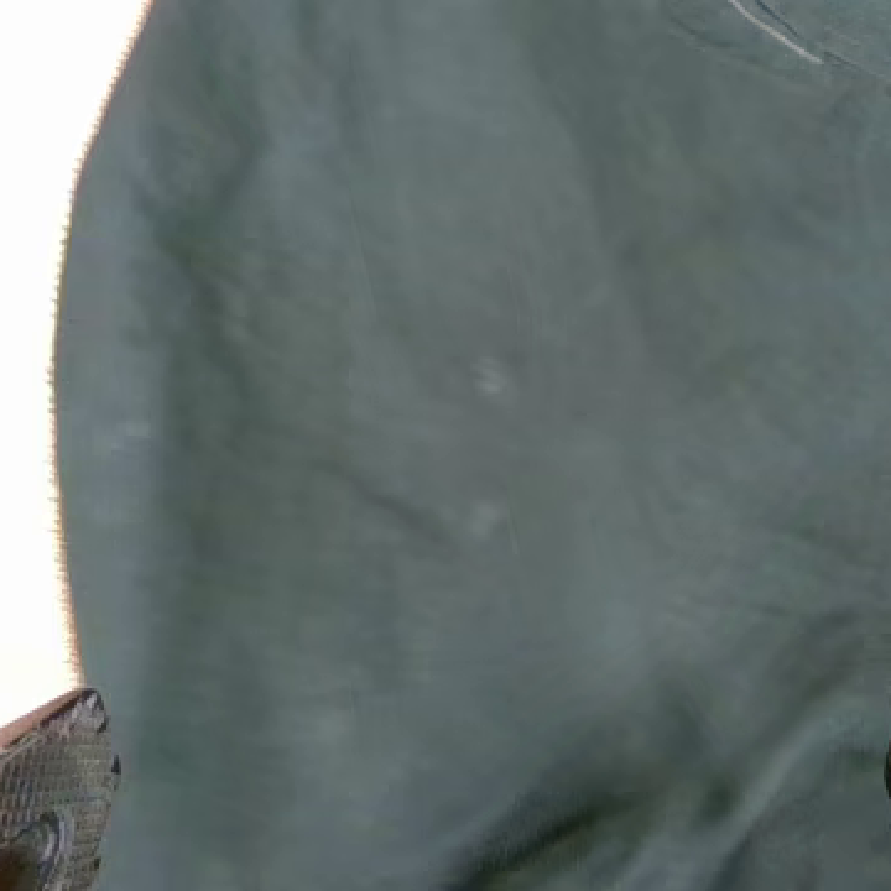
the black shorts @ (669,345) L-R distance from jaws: right: 0.05 m
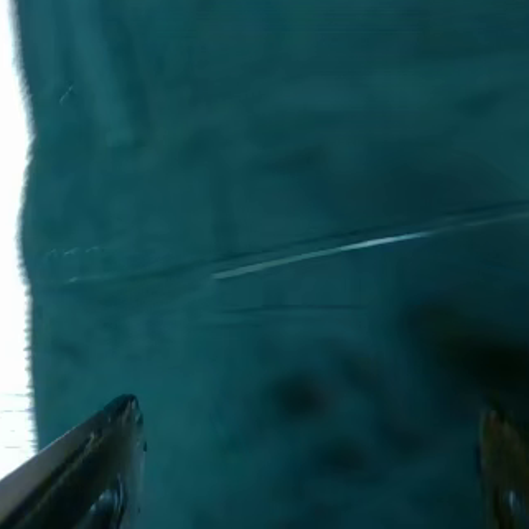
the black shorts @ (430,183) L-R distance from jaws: right: 0.05 m
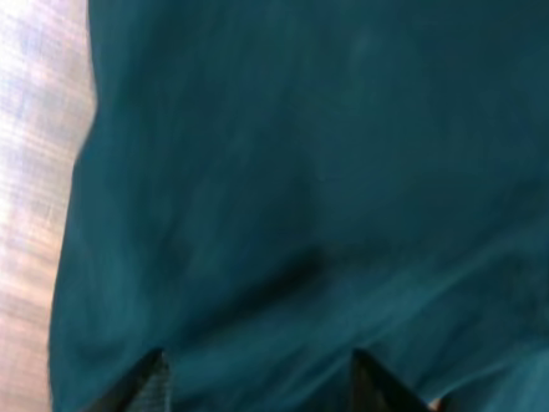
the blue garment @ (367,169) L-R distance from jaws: right: 0.05 m
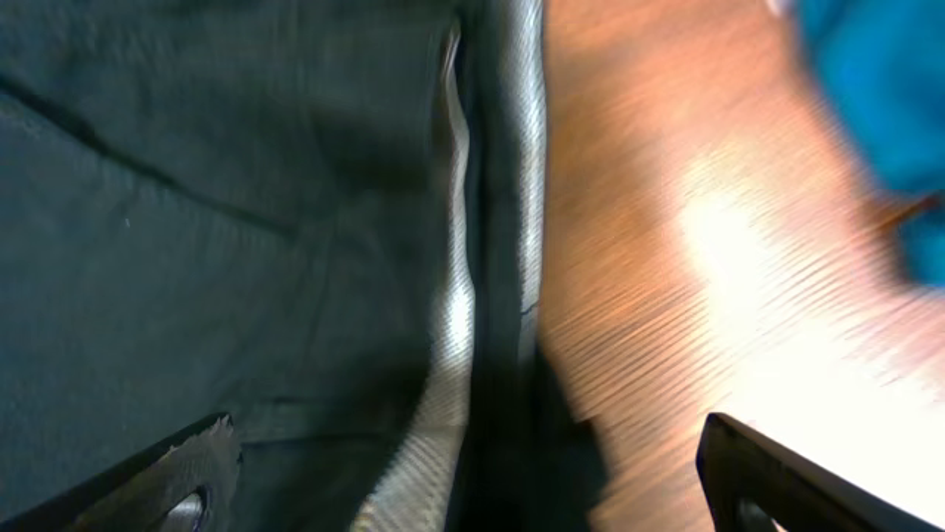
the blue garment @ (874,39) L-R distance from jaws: right: 0.18 m
